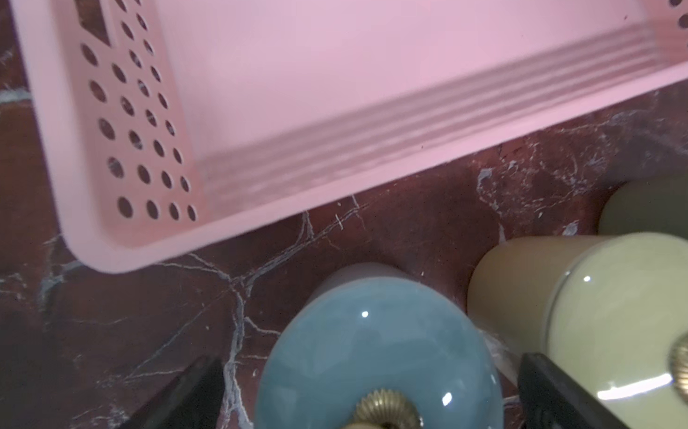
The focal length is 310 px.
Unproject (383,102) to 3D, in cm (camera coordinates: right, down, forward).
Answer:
(2.6, -6.7, 19.4)

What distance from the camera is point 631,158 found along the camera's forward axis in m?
0.192

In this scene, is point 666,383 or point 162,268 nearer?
point 666,383

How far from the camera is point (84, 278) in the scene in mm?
194

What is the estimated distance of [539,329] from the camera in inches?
4.39

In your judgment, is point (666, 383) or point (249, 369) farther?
point (249, 369)

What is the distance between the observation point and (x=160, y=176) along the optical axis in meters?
0.153

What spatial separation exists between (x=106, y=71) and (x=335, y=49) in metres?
0.118

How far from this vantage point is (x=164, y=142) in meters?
0.164

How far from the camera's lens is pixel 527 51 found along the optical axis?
194 mm

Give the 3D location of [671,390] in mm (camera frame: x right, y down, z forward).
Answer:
(103, 51, 94)

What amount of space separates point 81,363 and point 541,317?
0.234 meters

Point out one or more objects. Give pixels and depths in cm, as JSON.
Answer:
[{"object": "blue tea canister", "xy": [379, 363], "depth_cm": 8.2}, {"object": "yellow canister", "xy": [626, 314], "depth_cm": 9.9}]

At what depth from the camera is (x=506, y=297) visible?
0.463 feet

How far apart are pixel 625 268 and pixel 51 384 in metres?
0.279

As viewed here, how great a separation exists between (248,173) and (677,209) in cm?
22.7

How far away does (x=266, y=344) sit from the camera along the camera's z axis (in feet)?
0.625

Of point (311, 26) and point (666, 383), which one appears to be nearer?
point (666, 383)
